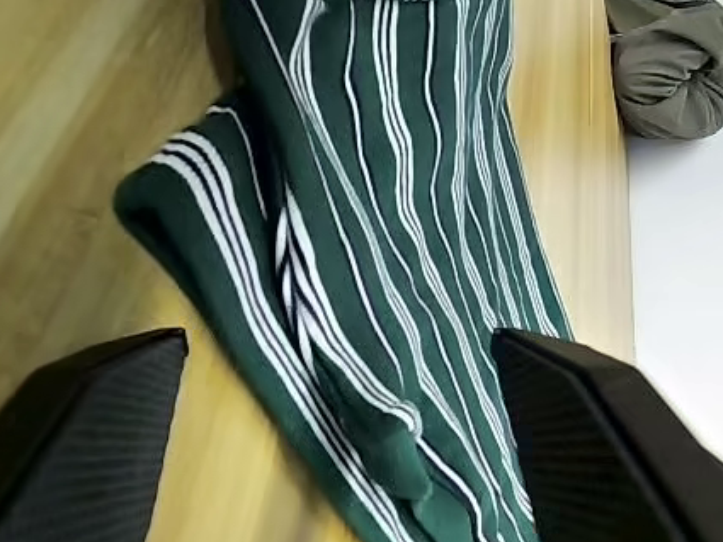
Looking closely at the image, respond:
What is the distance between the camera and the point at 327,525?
0.138 metres

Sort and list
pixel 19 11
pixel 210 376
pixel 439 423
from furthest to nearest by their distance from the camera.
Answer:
pixel 439 423 → pixel 210 376 → pixel 19 11

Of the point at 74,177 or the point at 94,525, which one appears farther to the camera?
the point at 74,177

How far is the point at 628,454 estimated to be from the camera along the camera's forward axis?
0.060 meters

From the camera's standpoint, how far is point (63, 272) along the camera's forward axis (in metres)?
0.087

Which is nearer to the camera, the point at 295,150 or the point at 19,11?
the point at 19,11

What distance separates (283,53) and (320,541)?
12.3 cm

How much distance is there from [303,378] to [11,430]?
2.89 inches

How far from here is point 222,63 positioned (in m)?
0.126

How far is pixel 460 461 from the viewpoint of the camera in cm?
18.6

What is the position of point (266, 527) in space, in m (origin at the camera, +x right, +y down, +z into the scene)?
(-0.023, 0.061, 0.119)

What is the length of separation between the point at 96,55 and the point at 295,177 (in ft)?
0.153

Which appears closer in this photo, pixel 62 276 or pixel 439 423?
pixel 62 276

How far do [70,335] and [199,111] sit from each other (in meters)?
0.059

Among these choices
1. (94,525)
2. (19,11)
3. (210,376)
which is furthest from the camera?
(210,376)

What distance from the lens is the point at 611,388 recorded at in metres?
0.068

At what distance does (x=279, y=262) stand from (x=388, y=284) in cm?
5.0

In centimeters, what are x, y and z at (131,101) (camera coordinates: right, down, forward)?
(-4.6, -3.4, 10.3)

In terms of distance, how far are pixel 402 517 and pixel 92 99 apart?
138 mm

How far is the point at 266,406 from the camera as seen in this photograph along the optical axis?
124 mm

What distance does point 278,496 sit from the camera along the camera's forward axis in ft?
0.406

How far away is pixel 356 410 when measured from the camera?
0.454 ft

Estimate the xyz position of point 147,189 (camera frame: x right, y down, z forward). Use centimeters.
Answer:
(-4.2, -1.6, 10.1)
